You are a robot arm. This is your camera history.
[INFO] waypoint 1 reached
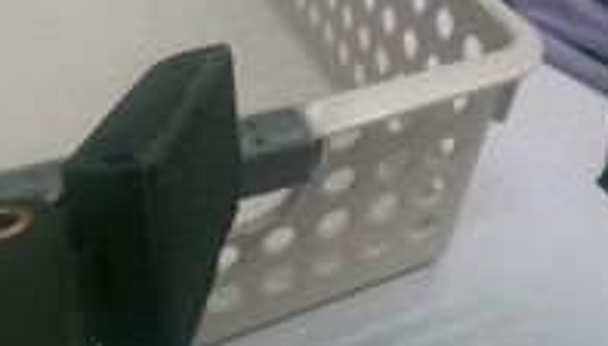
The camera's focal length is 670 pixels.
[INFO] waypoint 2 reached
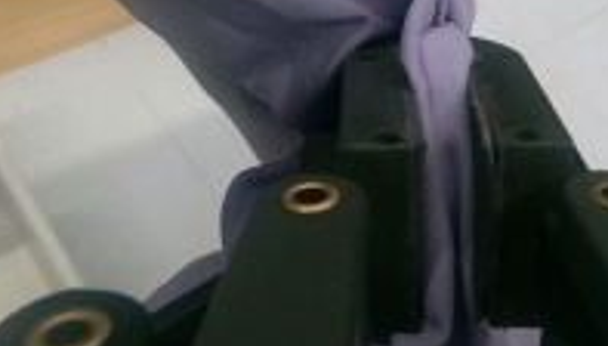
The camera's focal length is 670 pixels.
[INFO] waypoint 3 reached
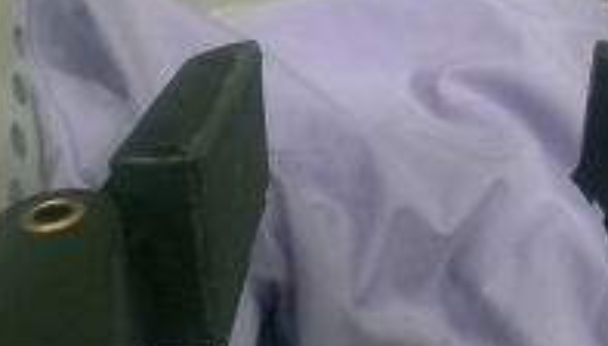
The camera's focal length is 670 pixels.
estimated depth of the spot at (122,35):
17.5 cm.
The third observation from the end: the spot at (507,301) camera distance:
20.2 cm.
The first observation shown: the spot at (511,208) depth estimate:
22.8 cm.
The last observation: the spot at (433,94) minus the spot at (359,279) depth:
5.7 cm.
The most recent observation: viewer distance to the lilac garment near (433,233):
16.4 cm.
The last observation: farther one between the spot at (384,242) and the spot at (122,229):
The spot at (384,242).
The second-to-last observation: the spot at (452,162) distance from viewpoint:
9.5 cm.
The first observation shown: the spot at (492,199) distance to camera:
23.2 cm.
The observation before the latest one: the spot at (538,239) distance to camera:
8.5 cm.
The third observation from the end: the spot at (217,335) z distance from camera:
18.6 cm.
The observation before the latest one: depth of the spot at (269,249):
7.2 cm.
